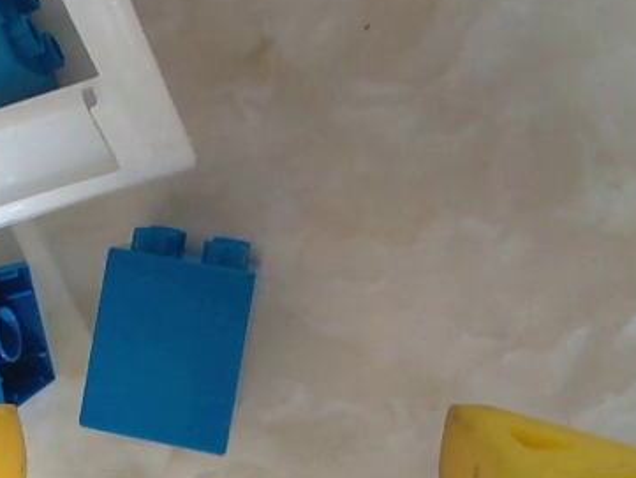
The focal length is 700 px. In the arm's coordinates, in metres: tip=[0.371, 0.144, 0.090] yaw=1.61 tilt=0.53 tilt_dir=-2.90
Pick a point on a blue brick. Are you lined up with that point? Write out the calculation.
Blue brick: at (171, 344)
Spot straight below the gripper: (268, 341)
Gap right in the picture ≈ -0.018 m
Gap up in the picture ≈ 0.005 m
Picture right, in the arm's axes = (cos(yaw), sin(yaw)) = (cos(1.61), sin(1.61)) = (-0.039, 0.999)
Picture up, in the arm's axes = (-sin(yaw), cos(yaw)) = (-0.999, -0.039)
Move = gap right × picture right + gap up × picture up = -0.018 × (-0.039, 0.999) + 0.005 × (-0.999, -0.039) = (-0.004, -0.018) m
Target = tip + move = (0.371, 0.144) + (-0.004, -0.018) = (0.367, 0.126) m
Distance to move = √((-0.004)² + (-0.018)²) = 0.018 m
Lined up (within 0.02 m)? 0.018 < 0.02, so yes
